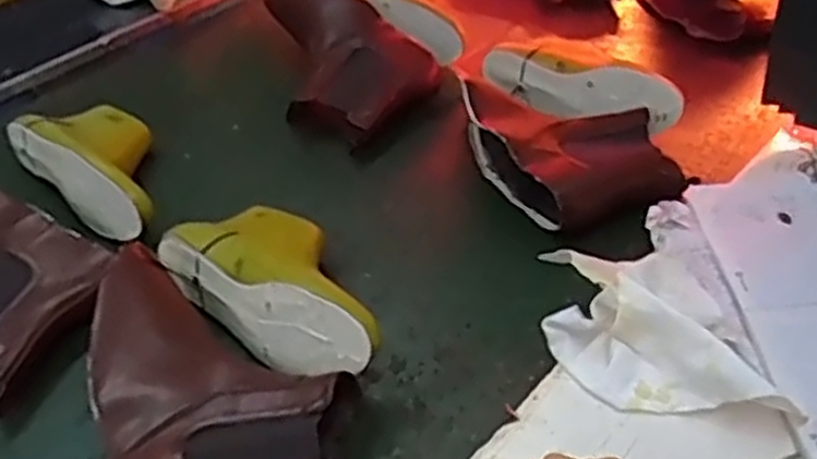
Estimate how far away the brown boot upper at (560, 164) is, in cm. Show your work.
Edge pixels: (470, 143), (686, 183)
Physical size ≈ 21.6 cm
Size in the image = √((686 − 470)² + (183 − 143)²) = 220 px
Focal length ≈ 850 px
Depth = focal length × physical size / size in the image = 850 × 21.6 / 220 = 83.5 cm
